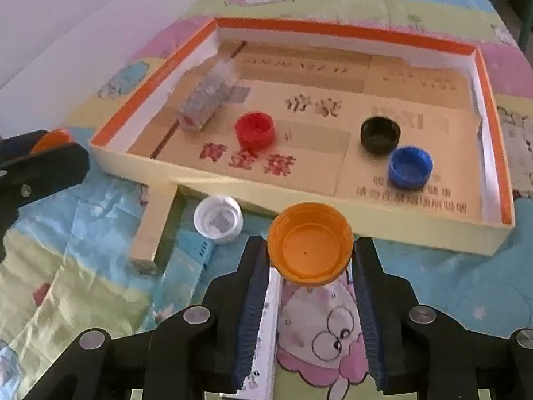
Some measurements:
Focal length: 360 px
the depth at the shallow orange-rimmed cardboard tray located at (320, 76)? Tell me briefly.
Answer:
The shallow orange-rimmed cardboard tray located at (320, 76) sits 13.3 in from the camera.
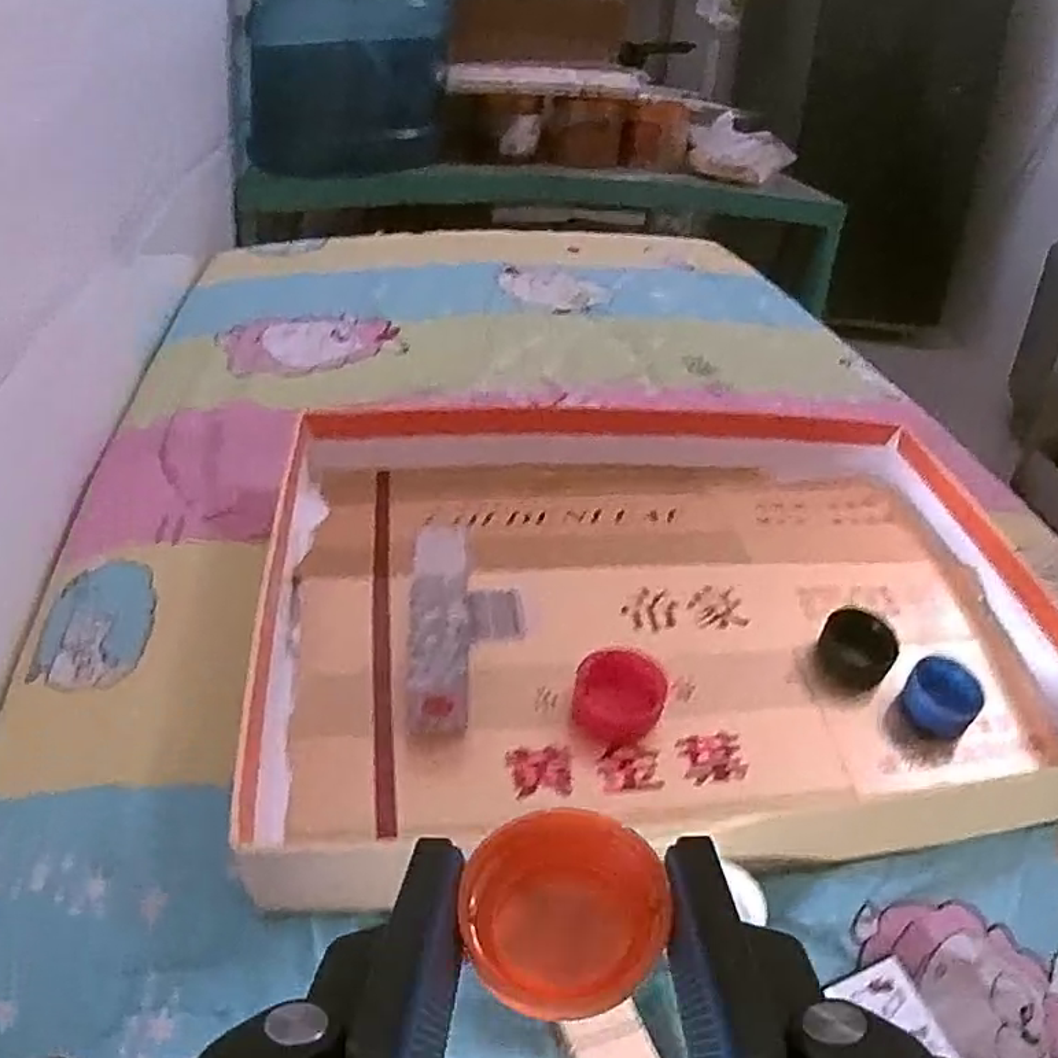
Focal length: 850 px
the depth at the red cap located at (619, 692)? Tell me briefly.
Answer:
The red cap located at (619, 692) sits 10.9 in from the camera.
